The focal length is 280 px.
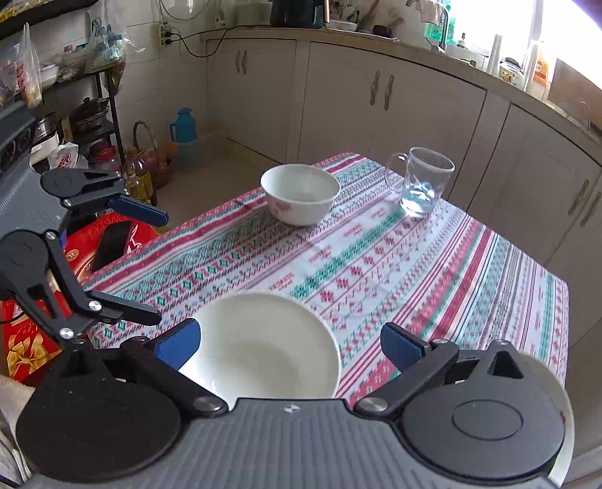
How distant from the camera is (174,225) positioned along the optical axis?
1.189 meters

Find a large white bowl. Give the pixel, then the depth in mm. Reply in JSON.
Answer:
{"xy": [263, 350], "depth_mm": 206}

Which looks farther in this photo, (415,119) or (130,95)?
(130,95)

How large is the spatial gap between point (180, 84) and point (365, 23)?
1.134 m

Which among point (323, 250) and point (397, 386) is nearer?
point (397, 386)

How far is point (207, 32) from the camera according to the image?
47.82 inches

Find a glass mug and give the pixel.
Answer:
[423, 182]

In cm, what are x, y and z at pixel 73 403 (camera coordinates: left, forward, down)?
(4.9, 4.2, 3.3)

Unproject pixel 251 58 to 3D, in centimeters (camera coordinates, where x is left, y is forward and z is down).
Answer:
(20.6, 117.8, -104.1)

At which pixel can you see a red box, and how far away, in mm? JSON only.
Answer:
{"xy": [84, 240], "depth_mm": 523}

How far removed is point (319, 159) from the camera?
1.254m

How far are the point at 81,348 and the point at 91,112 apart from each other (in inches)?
58.18

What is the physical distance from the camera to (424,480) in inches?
1.22

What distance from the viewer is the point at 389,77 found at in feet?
2.652

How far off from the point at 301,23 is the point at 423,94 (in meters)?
0.660

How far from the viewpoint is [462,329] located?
27.6 cm

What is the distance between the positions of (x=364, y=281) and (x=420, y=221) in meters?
0.183

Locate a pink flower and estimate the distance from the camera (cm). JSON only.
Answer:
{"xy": [282, 206], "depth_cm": 34.7}

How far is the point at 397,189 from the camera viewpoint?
0.488m

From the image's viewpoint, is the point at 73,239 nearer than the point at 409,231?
No

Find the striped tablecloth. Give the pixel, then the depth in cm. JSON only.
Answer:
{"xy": [376, 256], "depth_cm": 35.7}

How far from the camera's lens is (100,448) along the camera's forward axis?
0.107ft
